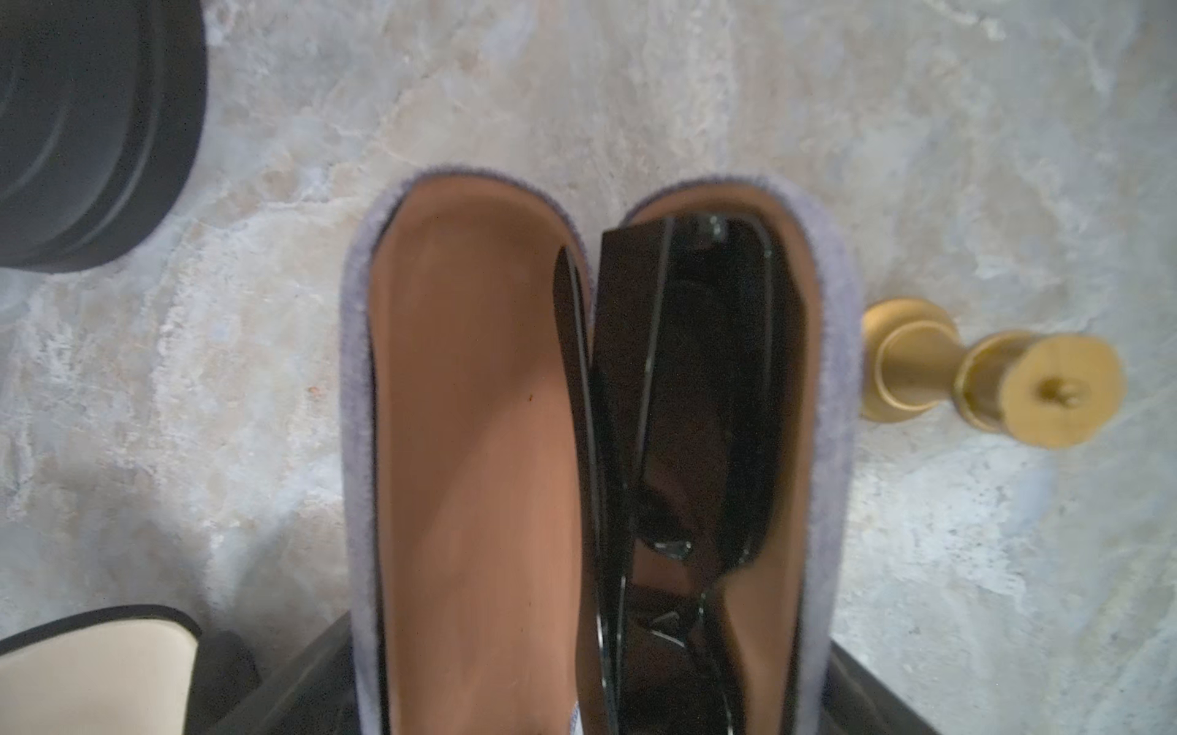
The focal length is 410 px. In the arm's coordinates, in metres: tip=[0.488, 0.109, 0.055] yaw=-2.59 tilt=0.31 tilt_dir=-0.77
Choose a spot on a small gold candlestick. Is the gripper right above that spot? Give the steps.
Small gold candlestick: pixel (994, 381)
Spot straight below the gripper: (584, 538)
Error right in the picture ~ 0.070 m
Error up in the picture ~ 0.055 m
Picture right, in the arm's axes = (cos(yaw), sin(yaw)) = (cos(-2.59), sin(-2.59)) = (-0.852, -0.524)
Picture up, in the arm's axes = (-sin(yaw), cos(yaw)) = (0.524, -0.852)
Move = error right * picture right + error up * picture up = 0.070 * (-0.852, -0.524) + 0.055 * (0.524, -0.852) = (-0.031, -0.084) m
New position = tip + move = (0.488, 0.109) + (-0.031, -0.084) = (0.457, 0.025) m
Distance to move = sqrt((-0.031)**2 + (-0.084)**2) = 0.090 m
Lined up (within 0.02 m)? 0.090 >= 0.02, so no
